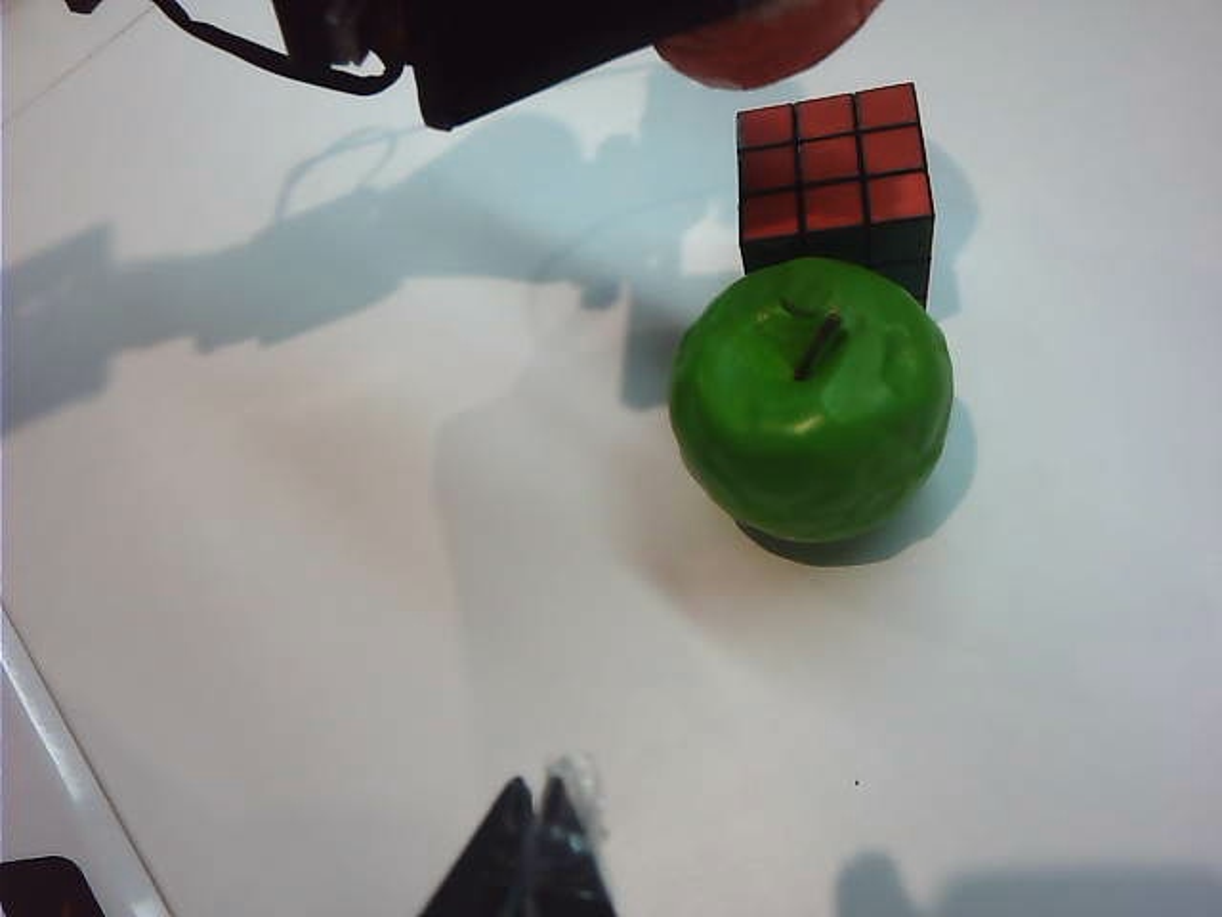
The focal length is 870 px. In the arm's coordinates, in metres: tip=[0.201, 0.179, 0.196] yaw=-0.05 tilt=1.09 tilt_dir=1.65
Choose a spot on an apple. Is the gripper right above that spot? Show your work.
Apple: pixel (812, 390)
Where the gripper would land: (735, 896)
Gap right in the picture ≈ 0.034 m
Gap up in the picture ≈ 0.113 m
Picture right, in the arm's axes = (cos(yaw), sin(yaw)) = (cos(-0.05), sin(-0.05)) = (0.999, -0.050)
Picture up, in the arm's axes = (-sin(yaw), cos(yaw)) = (0.050, 0.999)
Move = gap right × picture right + gap up × picture up = 0.034 × (0.999, -0.050) + 0.113 × (0.050, 0.999) = (0.040, 0.111) m
Goal = tip + move = (0.201, 0.179) + (0.040, 0.111) = (0.241, 0.290) m
Length of the move = √(0.040² + 0.111²) = 0.118 m
Lined up (within 0.02 m)? 0.118 ≥ 0.02, so no
